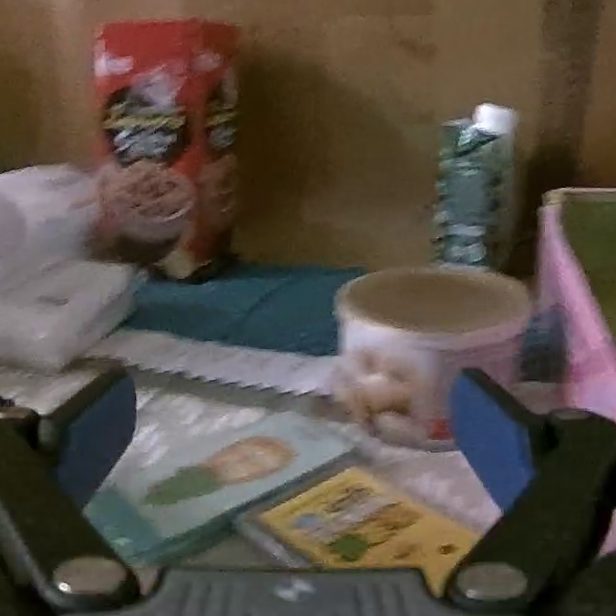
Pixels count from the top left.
Would turning the camera left swing it toward or away from the red snack pouch?
Toward
For a narrow frame that holds only half the photo, left or right, which half should go in so the red snack pouch is included?
Left
